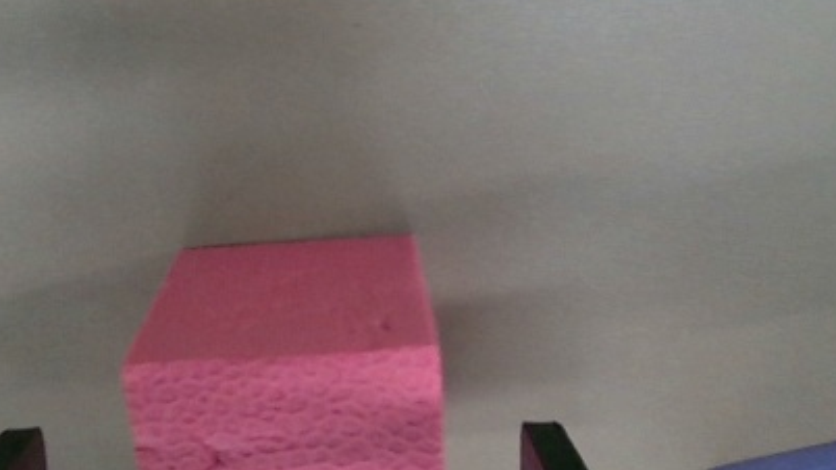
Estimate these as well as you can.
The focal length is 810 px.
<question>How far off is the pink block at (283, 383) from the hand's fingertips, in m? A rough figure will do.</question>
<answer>0.02 m</answer>
